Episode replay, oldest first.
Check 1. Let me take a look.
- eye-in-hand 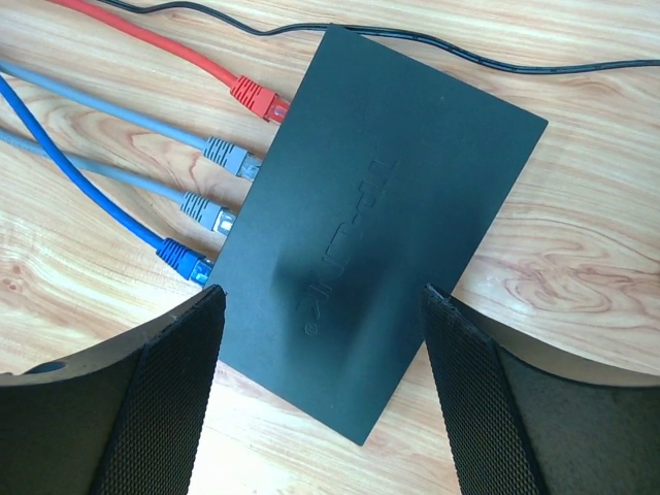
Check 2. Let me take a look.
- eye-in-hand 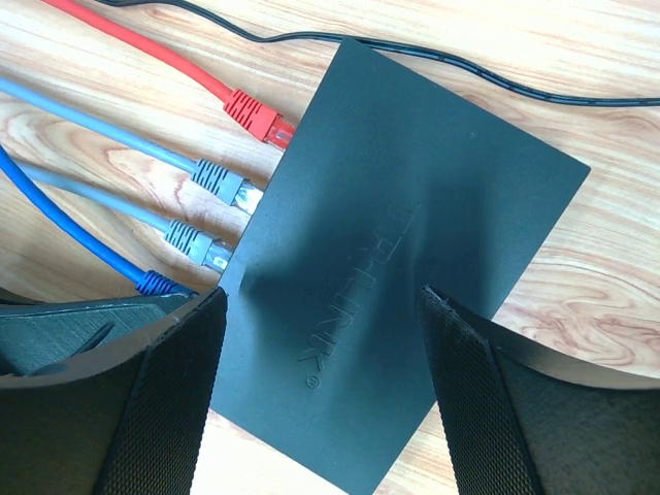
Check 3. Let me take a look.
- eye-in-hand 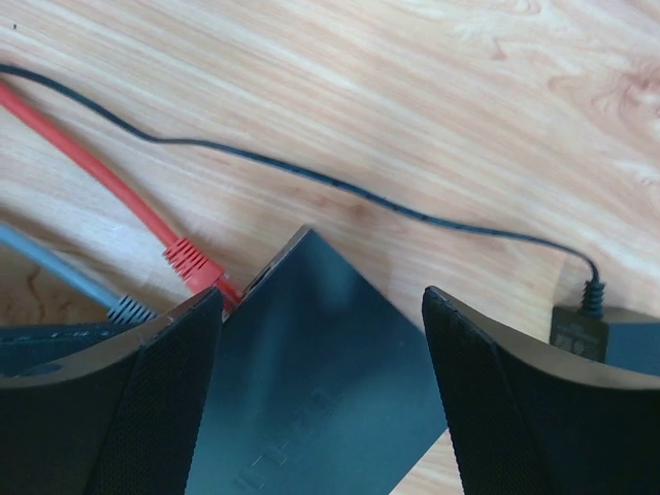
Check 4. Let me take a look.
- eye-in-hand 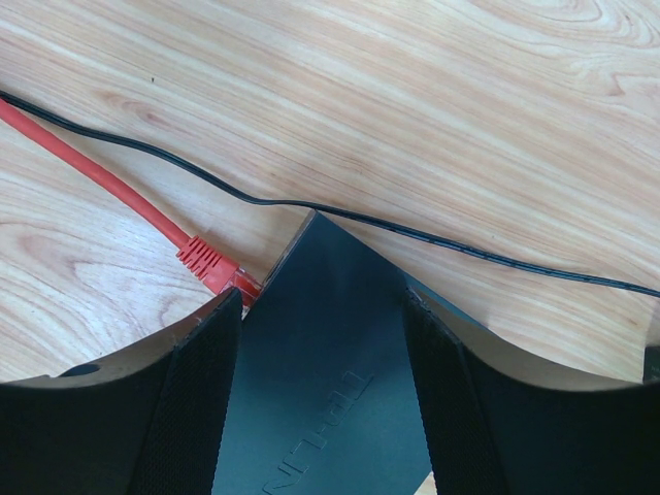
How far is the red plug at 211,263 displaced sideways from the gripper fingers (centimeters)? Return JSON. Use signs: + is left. {"left_cm": 4.2}
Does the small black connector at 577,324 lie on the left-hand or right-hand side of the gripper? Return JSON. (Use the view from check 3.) {"answer": "right"}
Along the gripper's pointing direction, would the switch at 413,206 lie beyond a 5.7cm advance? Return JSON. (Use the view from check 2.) {"answer": false}
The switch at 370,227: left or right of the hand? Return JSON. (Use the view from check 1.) {"answer": "right"}
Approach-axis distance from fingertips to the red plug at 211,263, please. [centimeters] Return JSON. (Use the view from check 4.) {"answer_cm": 1.2}
